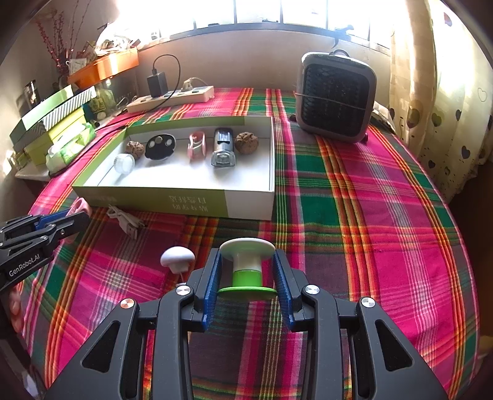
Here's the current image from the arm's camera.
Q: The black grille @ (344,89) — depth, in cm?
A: 19.6
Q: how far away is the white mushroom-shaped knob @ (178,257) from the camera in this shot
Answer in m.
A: 0.124
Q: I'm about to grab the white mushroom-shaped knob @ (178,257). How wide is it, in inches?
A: 0.8
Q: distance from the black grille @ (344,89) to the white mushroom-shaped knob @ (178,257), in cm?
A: 27.7
